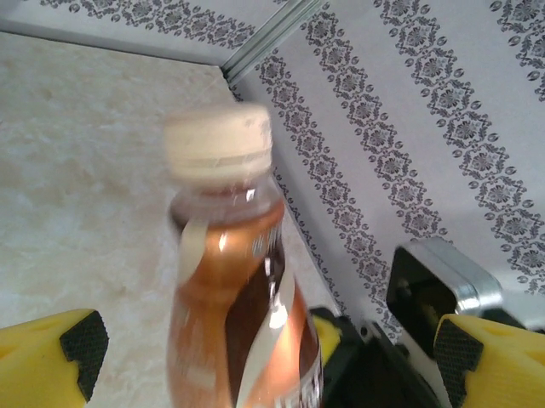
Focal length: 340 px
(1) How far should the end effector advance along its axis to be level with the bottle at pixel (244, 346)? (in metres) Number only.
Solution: 0.005
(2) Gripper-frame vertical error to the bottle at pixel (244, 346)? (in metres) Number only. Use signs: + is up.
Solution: -0.013
